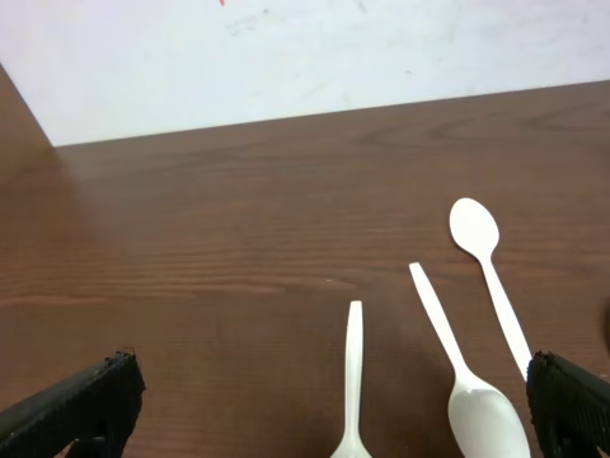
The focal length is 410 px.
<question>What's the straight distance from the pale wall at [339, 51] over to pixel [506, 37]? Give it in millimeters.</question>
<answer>207</answer>
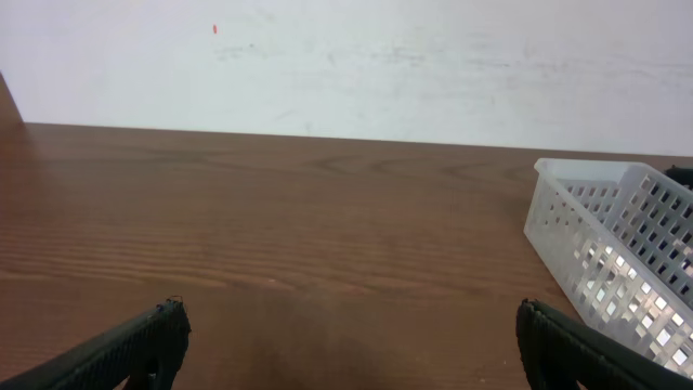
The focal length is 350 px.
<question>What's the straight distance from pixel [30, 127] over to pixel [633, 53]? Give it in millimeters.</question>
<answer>970</answer>
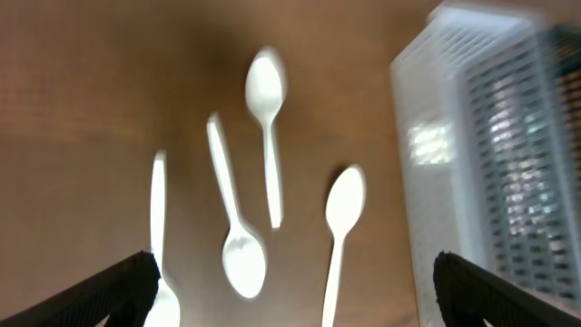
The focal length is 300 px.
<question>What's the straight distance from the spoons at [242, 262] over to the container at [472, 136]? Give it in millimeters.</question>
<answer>312</answer>
